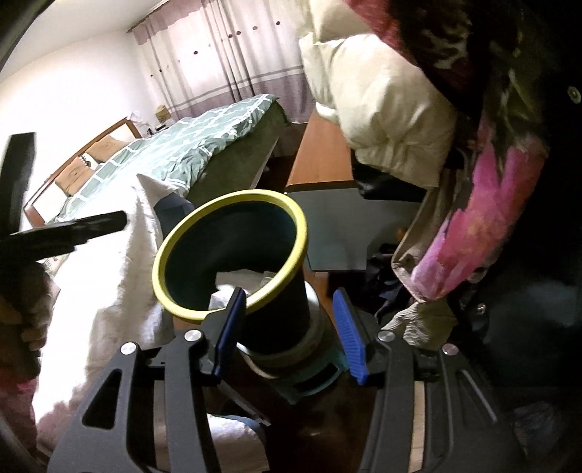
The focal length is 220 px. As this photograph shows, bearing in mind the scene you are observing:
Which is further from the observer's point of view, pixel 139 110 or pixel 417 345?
pixel 139 110

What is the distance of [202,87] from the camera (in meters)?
2.428

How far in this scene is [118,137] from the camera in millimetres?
2097

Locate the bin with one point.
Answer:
(271, 309)

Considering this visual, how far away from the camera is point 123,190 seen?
404mm

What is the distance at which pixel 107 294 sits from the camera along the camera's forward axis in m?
0.209

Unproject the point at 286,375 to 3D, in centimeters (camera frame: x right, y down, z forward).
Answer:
(-0.6, 32.3, 45.5)

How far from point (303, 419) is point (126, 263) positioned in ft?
2.583

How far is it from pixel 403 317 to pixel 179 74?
11.807ft

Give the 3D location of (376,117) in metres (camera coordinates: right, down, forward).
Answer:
(0.063, -0.086, 0.134)

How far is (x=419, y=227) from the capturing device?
204 mm

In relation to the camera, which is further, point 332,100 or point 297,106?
point 297,106

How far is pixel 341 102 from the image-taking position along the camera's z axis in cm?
16.1

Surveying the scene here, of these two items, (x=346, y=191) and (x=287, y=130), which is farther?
(x=287, y=130)

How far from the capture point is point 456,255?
0.389ft

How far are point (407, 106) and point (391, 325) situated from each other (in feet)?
1.229

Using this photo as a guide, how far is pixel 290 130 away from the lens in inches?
95.54

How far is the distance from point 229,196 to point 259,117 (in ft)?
4.452
